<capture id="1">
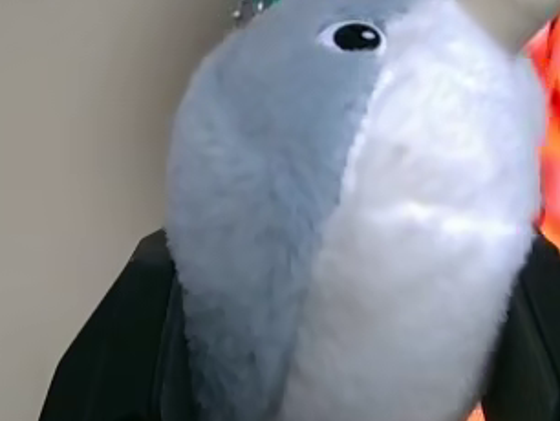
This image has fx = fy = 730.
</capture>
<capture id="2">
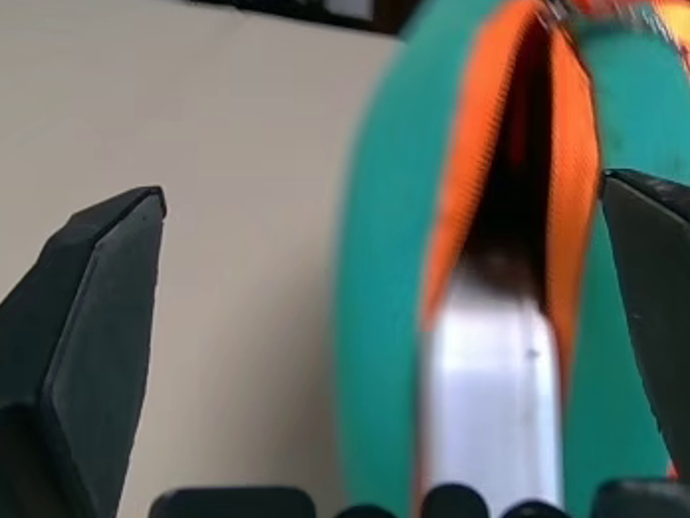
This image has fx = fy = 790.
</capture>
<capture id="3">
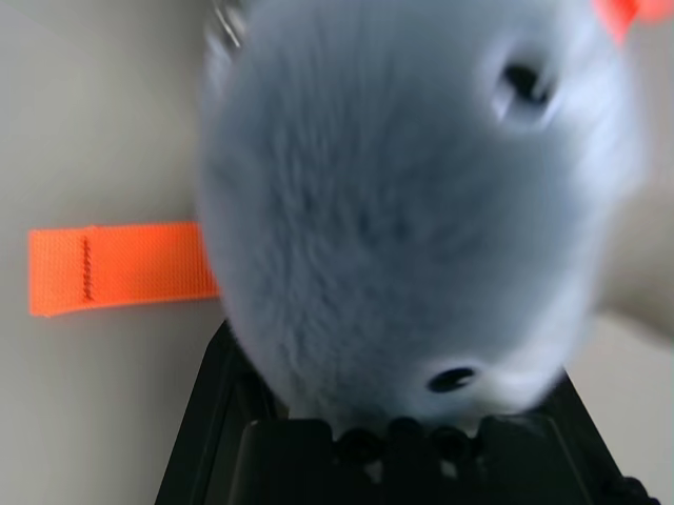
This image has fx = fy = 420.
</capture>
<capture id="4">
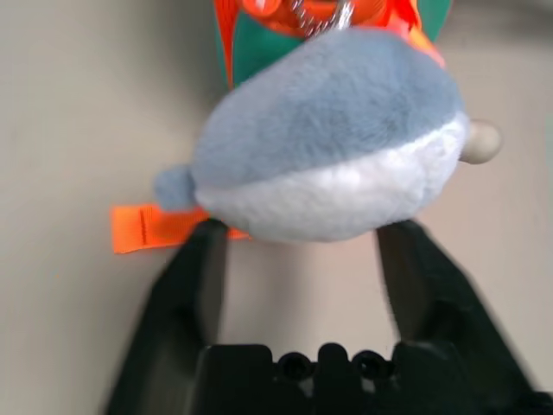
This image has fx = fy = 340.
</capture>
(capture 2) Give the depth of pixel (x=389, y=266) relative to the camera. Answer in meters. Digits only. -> 0.188
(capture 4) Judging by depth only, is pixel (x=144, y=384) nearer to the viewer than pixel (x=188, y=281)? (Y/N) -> Y.
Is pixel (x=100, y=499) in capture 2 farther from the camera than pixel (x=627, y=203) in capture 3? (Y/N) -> N.
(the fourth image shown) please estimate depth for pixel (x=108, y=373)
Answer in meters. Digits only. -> 0.161
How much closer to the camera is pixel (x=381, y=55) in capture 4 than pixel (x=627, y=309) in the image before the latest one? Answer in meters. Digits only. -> 0.065
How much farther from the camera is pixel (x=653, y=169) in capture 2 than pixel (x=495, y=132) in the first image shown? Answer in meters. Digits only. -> 0.086
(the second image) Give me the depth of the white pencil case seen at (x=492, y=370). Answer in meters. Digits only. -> 0.180
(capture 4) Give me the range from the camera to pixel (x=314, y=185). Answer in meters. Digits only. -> 0.085
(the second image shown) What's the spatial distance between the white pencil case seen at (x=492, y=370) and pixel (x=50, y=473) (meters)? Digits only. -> 0.116
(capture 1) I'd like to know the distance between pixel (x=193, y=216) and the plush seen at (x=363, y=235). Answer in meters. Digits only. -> 0.024
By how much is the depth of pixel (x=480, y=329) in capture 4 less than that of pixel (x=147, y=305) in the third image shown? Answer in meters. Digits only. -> 0.062
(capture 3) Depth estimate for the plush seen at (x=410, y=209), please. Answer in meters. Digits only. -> 0.073
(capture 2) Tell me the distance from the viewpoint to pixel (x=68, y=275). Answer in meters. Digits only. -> 0.094
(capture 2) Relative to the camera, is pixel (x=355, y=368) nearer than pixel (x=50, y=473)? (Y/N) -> N.
